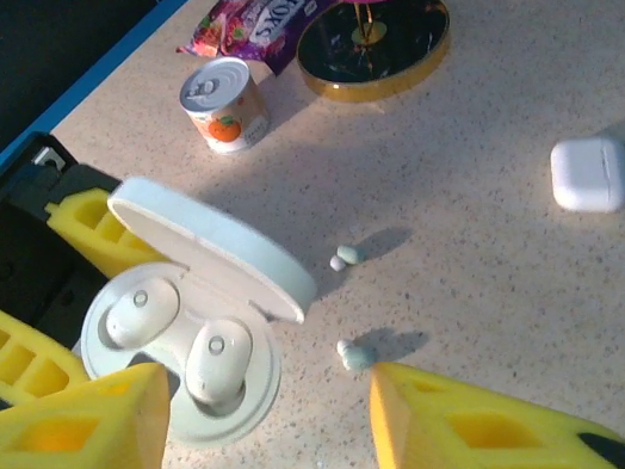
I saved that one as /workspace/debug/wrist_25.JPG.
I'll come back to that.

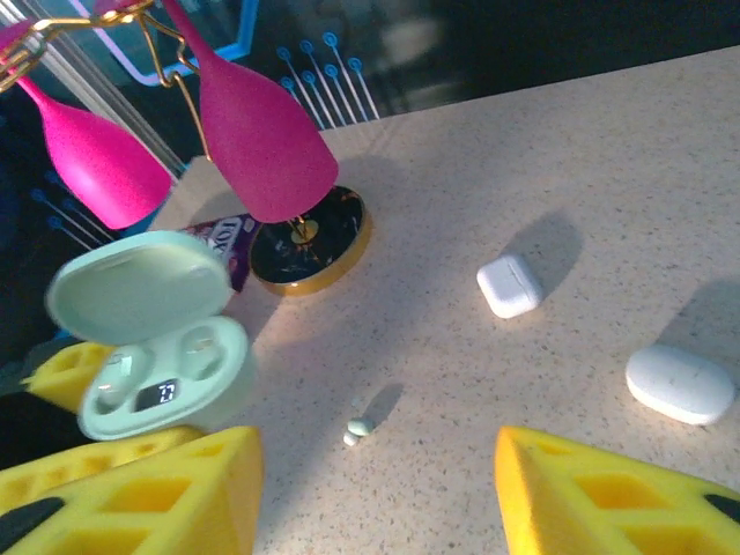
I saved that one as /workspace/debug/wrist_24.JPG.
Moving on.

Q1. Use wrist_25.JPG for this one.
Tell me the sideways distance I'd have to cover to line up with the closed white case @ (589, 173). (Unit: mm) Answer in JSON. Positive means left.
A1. {"left_mm": -220}

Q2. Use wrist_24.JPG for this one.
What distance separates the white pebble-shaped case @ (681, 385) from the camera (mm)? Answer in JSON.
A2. {"result_mm": 284}

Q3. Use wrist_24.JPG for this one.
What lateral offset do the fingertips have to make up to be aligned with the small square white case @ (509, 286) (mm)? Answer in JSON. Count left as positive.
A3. {"left_mm": -114}

